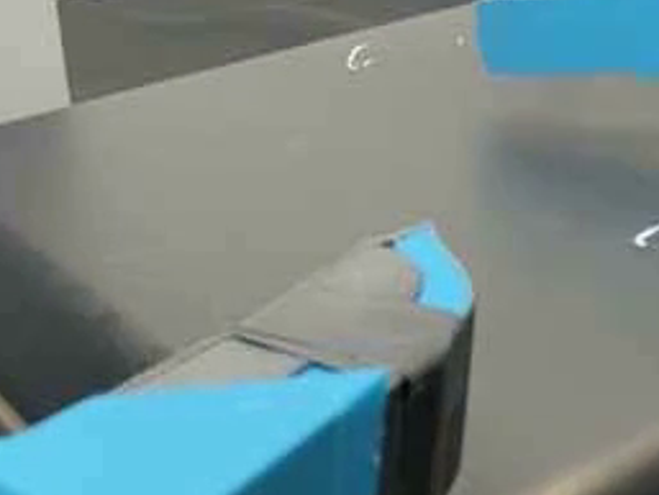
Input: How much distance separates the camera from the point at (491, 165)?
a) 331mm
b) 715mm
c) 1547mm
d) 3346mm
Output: a
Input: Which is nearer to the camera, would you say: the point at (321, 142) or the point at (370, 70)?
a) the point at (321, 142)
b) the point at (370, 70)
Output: a
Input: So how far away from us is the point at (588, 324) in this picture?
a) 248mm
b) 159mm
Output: a
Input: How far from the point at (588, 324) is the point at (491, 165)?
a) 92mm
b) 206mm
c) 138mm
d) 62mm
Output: a
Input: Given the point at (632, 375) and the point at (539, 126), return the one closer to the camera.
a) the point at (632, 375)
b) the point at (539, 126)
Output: a
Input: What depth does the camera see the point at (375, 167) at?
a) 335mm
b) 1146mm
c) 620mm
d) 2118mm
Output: a
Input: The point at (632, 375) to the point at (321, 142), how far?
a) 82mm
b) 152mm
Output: b
